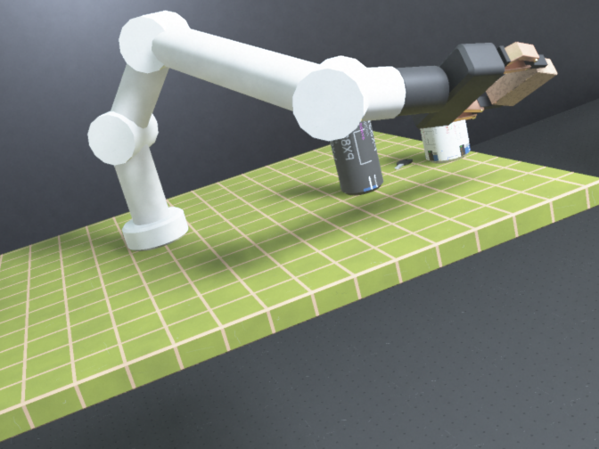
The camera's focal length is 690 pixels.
### What's the depth to the jar located at (357,161)? Roughly is fine.
39 inches

### Is the surface at (343,324) at a shallower depth than the box located at (519,85)? Reply YES or NO.
NO

### Distance between the surface at (142,175) and the box located at (519,85) please
Roughly is fine.
21 inches

### Let me check the distance from the jar located at (357,161) to the surface at (343,324). Roughly is fine.
65 inches

### Which is the more faraway one, the surface at (533,77) or the surface at (366,132)?
The surface at (366,132)

